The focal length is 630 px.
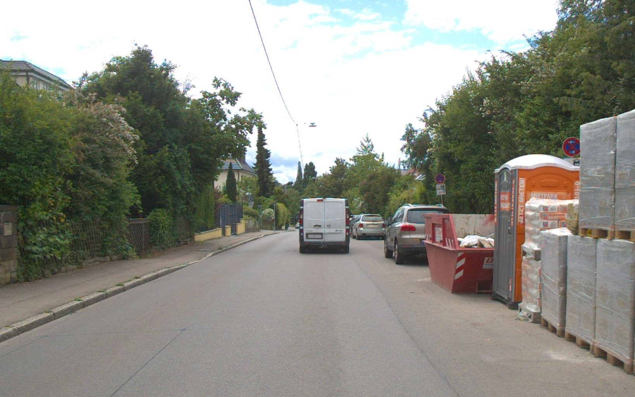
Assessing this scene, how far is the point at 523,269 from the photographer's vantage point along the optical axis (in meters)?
11.2

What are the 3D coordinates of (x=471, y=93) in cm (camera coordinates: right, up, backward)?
(523, 338, -2108)

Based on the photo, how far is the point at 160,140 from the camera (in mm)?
23495

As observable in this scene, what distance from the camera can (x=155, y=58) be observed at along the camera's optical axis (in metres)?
25.0

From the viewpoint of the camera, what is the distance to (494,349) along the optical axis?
6.79 m

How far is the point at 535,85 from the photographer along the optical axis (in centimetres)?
1616

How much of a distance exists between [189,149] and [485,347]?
23547 mm

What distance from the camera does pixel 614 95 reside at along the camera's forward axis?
12.8 meters

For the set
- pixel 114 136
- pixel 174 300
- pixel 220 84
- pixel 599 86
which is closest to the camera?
pixel 174 300

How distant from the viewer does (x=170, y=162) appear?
23.5 meters

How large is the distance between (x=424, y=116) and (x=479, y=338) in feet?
90.1

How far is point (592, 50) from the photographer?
1368 cm

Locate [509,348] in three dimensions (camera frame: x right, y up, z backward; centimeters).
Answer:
(218, -162, -704)

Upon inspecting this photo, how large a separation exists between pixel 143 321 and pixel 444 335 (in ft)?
13.6

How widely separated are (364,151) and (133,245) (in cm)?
5706

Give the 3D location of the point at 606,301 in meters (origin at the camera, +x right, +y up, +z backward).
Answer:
(3.08, -1.04, -6.59)

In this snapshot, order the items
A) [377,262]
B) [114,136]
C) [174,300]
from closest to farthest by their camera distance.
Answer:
[174,300] < [114,136] < [377,262]

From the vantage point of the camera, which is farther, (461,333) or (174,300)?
(174,300)

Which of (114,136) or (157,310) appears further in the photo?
(114,136)

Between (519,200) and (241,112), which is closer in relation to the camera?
(519,200)

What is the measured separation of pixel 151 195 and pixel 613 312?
19240 millimetres

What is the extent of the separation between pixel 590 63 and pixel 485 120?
810 centimetres

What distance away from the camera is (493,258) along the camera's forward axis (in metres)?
11.1
